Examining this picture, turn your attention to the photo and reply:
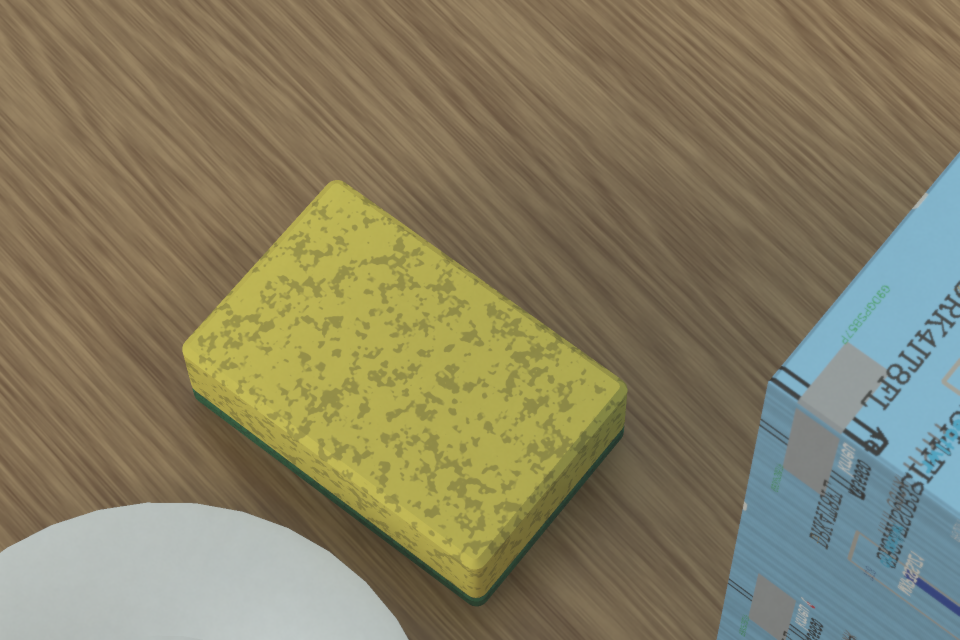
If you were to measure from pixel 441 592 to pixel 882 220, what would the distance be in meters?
0.16

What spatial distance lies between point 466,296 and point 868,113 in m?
0.14

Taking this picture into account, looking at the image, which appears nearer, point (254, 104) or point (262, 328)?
point (262, 328)

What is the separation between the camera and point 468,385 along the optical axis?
739 mm

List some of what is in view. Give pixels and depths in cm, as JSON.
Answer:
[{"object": "sponge", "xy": [406, 391], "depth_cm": 73.9}]

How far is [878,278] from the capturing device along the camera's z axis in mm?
559

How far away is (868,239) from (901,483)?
0.825 ft

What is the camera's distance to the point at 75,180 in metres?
0.80

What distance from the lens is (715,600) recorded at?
74.9 cm

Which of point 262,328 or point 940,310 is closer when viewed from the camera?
point 940,310

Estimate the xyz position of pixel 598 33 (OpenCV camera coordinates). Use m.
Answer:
(0.033, -0.081, 0.817)

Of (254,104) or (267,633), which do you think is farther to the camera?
(254,104)

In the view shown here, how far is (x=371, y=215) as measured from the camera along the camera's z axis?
0.76 metres

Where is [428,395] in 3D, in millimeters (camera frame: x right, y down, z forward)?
(-13, 19, 739)

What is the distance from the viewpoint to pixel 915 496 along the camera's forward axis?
54.6 centimetres

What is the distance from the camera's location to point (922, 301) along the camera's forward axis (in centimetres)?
55.7

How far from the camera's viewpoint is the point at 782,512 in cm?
60.0

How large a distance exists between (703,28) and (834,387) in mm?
284
